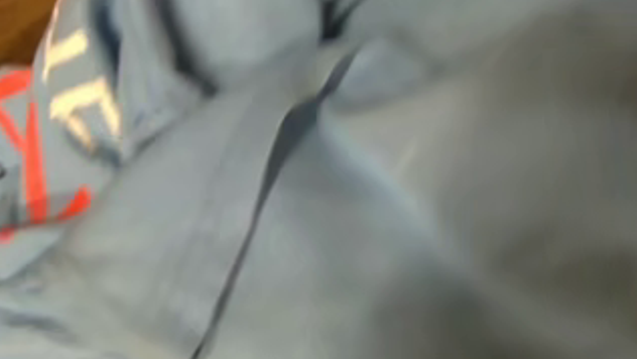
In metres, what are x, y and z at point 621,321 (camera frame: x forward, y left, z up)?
(0.182, -0.082, -0.038)

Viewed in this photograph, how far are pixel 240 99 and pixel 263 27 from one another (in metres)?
0.023

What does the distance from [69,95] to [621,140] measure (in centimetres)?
17.5

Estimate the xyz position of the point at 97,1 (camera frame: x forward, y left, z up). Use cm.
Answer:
(21.7, 7.5, 6.1)

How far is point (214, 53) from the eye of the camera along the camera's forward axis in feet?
0.685

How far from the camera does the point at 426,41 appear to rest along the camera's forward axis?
19.2cm

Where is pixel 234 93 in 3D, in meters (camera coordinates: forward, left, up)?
(0.205, 0.027, 0.027)

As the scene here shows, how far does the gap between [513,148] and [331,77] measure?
0.056 m

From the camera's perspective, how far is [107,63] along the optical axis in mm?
219

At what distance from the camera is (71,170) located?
0.233 m

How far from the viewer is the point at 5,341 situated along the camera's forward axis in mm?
253

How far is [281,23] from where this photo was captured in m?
0.199

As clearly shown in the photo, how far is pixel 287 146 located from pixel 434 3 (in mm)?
60

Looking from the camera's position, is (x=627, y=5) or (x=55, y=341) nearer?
(x=627, y=5)

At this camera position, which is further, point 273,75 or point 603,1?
point 273,75

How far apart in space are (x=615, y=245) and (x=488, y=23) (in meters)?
0.069

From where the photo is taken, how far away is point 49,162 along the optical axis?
9.24 inches

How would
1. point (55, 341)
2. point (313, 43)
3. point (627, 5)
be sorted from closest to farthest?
point (627, 5) → point (313, 43) → point (55, 341)

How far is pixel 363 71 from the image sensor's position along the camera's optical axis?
0.197 metres

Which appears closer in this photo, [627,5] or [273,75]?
[627,5]

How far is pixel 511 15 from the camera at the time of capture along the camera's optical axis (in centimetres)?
18.3

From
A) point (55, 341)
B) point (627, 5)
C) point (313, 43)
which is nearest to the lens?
point (627, 5)

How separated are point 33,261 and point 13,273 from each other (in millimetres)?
14
